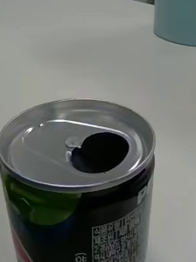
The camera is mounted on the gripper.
From this vantage point, how far off is the can seen at 77,234? ~10.2 centimeters.
What's the camera depth reading for the point at 79,70? ~42.5 centimeters.
How far does the camera sit from the point at 37,155? ~10.6 centimeters.
